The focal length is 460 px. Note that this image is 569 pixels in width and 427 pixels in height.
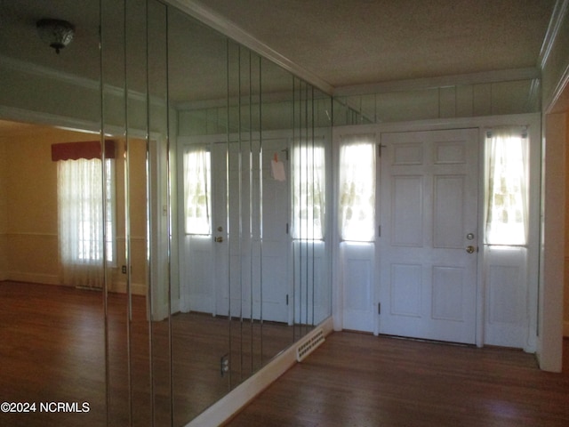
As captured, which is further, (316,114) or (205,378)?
(316,114)

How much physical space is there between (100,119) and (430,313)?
3489mm

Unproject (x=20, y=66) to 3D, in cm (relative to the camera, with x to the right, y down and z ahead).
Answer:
(-128, -72, 222)

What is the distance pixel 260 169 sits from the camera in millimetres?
3574

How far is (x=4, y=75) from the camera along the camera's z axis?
221 centimetres

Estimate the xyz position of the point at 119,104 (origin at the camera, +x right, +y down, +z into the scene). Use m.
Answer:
(-0.78, -0.52, 2.17)

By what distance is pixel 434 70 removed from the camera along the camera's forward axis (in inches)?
159

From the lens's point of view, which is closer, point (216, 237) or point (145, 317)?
point (145, 317)

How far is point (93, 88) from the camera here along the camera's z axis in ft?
7.76

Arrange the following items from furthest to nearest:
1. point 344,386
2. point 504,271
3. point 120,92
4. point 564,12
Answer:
point 504,271, point 344,386, point 564,12, point 120,92

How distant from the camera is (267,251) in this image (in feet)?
13.3

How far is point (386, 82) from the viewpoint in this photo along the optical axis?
4.43 metres

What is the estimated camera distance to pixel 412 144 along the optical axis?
14.6 ft

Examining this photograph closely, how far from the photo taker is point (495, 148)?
417 cm

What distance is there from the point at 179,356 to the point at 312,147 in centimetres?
239

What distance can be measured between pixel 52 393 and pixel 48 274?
0.74 m

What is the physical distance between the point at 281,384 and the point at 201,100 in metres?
2.15

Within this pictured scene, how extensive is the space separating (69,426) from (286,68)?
288 centimetres

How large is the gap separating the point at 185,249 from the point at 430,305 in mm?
2629

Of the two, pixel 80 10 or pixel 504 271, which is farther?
pixel 504 271

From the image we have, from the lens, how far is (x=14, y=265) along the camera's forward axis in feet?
8.50

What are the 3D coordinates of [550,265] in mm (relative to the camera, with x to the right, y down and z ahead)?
(2109, 412, 3607)

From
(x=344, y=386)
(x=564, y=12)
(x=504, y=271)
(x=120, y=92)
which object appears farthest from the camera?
(x=504, y=271)
